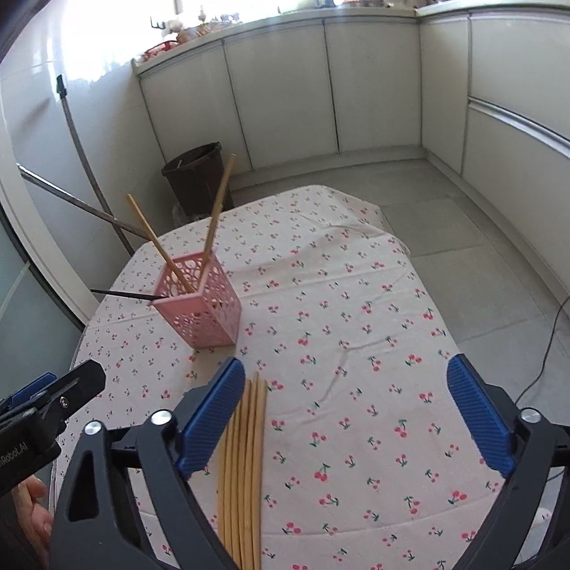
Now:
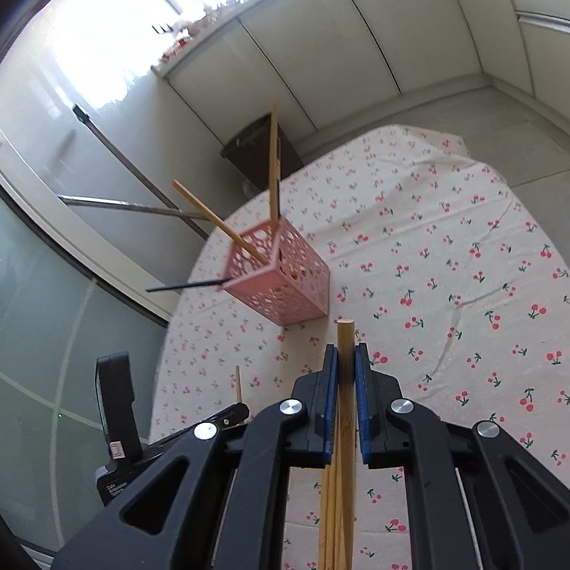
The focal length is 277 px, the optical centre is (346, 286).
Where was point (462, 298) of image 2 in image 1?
[350, 344]
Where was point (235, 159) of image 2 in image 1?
[173, 180]
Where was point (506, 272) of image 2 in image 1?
[390, 327]
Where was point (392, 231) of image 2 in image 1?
[299, 282]
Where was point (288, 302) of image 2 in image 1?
[204, 327]
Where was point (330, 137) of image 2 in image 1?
[263, 179]
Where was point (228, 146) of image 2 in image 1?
[170, 165]
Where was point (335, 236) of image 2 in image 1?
[251, 277]
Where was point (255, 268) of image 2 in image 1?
[180, 292]
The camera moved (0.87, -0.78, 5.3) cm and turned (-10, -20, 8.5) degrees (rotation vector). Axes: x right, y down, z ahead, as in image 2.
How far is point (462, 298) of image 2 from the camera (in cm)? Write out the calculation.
In image 1: (350, 344)
Lens distortion: too large to triangulate
Estimated depth ≈ 24.1 cm
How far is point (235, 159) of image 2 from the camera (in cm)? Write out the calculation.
In image 1: (173, 180)
Lens distortion: too large to triangulate
Estimated depth ≈ 89.5 cm
